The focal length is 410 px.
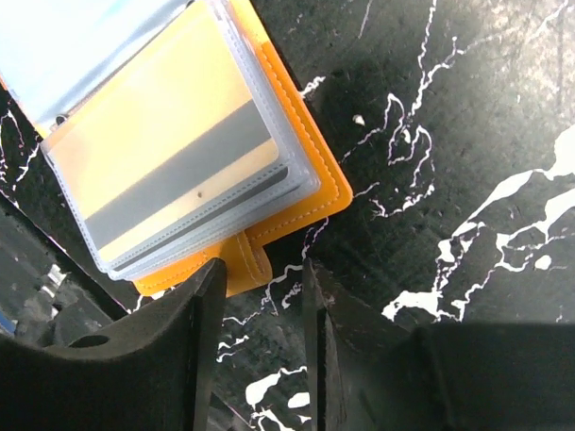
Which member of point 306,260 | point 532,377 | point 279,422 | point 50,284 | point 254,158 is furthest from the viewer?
point 50,284

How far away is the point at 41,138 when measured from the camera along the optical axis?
0.564 ft

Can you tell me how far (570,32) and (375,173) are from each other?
0.06 metres

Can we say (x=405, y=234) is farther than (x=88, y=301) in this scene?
No

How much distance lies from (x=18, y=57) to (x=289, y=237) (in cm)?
12.4

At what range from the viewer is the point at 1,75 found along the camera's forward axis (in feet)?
0.52

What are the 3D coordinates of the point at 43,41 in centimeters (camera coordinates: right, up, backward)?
(-9.0, 6.4, -14.9)

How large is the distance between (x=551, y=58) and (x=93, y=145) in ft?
0.48

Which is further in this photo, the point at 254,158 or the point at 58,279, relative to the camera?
the point at 58,279

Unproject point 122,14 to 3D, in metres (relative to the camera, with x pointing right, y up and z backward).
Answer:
(-0.056, 0.068, -0.137)

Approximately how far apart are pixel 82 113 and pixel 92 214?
0.04 meters

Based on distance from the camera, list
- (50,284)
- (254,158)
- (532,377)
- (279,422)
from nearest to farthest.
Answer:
(532,377) → (254,158) → (279,422) → (50,284)

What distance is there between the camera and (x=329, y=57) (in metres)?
0.12

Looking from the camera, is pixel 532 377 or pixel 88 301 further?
pixel 88 301

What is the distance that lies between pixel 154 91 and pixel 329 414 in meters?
0.11

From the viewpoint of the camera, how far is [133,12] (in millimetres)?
136

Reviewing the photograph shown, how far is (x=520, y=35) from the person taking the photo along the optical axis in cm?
10.9

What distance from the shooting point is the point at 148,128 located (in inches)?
5.30

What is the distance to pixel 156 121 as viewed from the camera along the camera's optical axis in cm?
13.3

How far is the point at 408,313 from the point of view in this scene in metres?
0.15

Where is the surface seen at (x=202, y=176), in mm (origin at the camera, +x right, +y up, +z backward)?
(-27, 12, -129)

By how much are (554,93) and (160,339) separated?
11.7 centimetres

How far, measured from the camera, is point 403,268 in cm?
14.1
